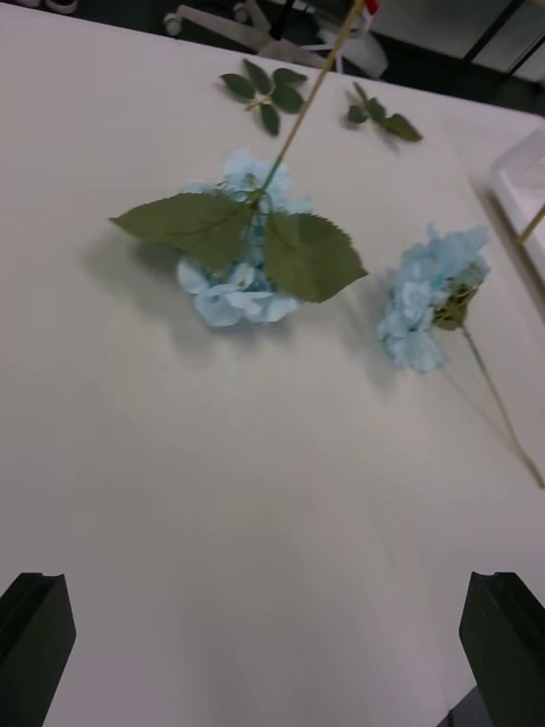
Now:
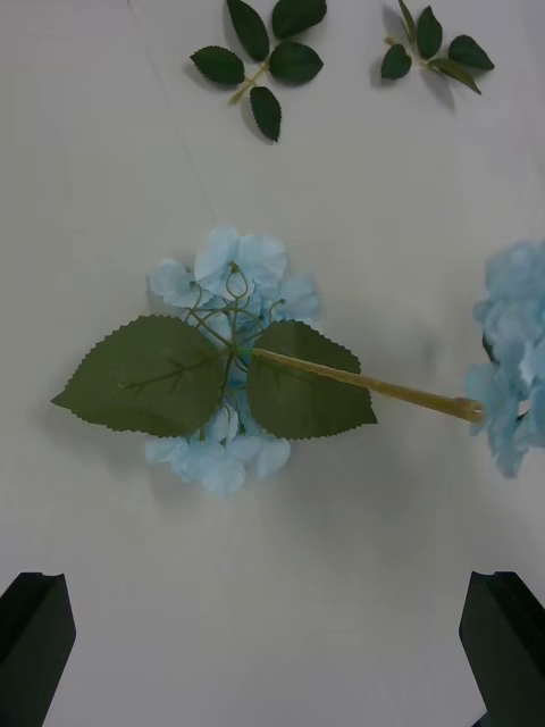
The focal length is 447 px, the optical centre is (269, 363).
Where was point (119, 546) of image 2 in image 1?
[139, 377]
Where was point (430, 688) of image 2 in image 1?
[441, 603]
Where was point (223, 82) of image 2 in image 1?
[241, 94]
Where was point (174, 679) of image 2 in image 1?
[180, 519]
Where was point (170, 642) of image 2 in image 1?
[179, 479]
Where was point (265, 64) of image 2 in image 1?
[268, 96]
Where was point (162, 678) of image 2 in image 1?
[169, 515]
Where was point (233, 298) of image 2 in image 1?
[252, 189]
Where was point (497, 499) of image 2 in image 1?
[477, 429]
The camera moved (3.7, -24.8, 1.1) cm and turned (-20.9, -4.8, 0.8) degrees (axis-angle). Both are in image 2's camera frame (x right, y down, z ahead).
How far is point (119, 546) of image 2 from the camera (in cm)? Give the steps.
Same point in image 1: (139, 377)
Lens distortion: small
Corrected for the turn = (139, 377) rotated by (20.9, 4.8, -0.8) degrees = (172, 211)
Disparity in y = 211 - 546 = -335 px
Pixels from centre = 211 - 363 = -152 px
Depth = (focal length · move down - pixels from centre · move ahead) / disparity = (447 · (-24.8) - (-152) · 1.1) / (-335) = (-11085.6 - (-167.2)) / (-335) = -10918.4 / (-335) = 32.6 cm
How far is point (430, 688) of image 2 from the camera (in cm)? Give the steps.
Same point in image 1: (441, 603)
Lens distortion: too large to triangulate
Estimated depth ≈ 41.6 cm
